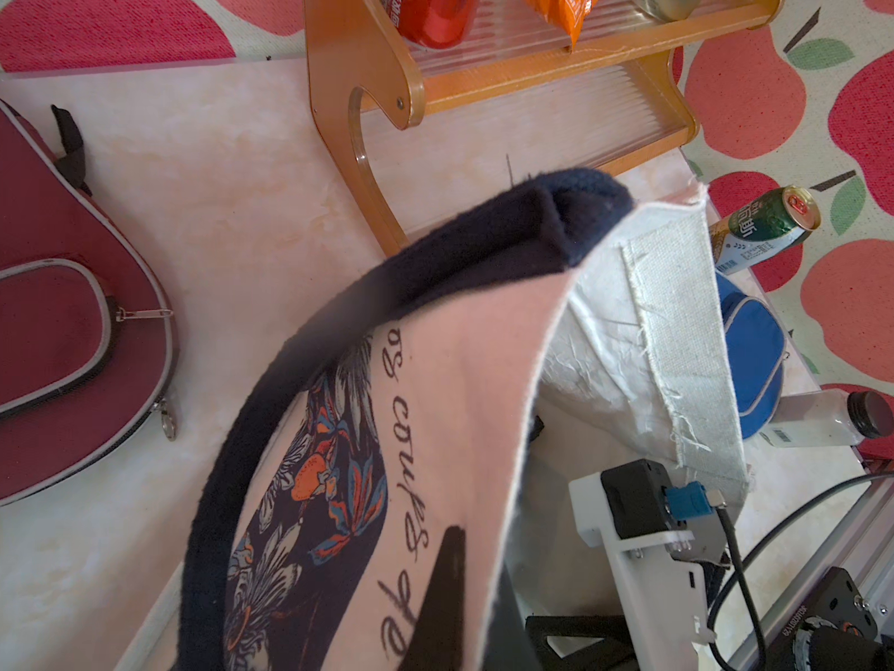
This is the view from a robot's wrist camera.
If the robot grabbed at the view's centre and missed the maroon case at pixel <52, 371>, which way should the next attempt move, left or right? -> Left
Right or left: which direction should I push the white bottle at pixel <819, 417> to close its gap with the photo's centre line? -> Left
